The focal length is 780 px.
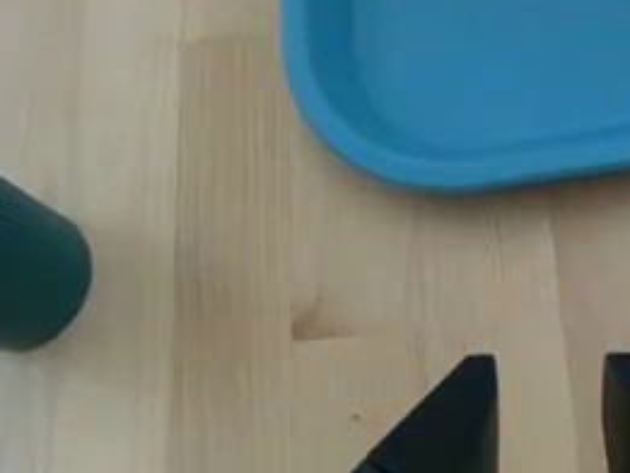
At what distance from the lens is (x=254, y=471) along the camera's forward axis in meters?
0.270

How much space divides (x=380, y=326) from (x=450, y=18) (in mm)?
116

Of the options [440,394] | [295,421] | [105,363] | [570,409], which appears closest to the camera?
[440,394]

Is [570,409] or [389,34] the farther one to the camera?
[389,34]

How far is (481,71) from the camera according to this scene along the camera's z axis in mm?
276

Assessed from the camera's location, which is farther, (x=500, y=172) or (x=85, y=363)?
(x=85, y=363)

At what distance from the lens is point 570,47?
266 millimetres

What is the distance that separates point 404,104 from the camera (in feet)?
0.931

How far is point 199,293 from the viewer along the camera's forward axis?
0.297m

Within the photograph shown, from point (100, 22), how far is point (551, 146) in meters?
0.207

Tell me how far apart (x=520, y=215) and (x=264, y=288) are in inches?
3.72

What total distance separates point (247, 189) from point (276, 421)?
0.282ft

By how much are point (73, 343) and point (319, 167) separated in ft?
0.366

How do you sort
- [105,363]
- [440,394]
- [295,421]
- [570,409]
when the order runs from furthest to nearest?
[105,363], [295,421], [570,409], [440,394]

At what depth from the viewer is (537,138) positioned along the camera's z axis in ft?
0.857

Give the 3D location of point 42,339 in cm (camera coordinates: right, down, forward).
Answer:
(-9.7, 3.8, 31.1)

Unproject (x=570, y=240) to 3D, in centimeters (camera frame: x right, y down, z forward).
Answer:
(8.5, 0.1, 25.0)

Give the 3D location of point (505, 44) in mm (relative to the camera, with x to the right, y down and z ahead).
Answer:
(68, -69, 275)

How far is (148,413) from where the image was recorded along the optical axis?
291 millimetres

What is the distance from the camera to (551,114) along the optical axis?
0.858 ft

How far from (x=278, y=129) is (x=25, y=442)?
14.6 cm

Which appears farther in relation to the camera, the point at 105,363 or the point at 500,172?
the point at 105,363

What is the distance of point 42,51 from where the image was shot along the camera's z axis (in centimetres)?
36.0
